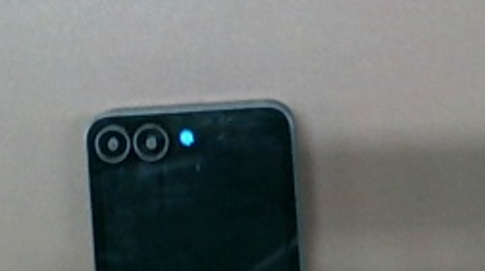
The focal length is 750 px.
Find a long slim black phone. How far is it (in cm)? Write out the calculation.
Position in the image: (195, 202)
Opposite edges: (95, 231), (299, 219)
Apparent span = sqrt((299 - 95)^2 + (231 - 219)^2) = 204 px
True span: about 7.1 cm
Depth = focal length * true span / apparent span = 750 * 7.1 / 204 = 26.1 cm
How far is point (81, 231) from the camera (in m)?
0.270
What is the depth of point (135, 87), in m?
0.269
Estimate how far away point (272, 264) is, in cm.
25.6
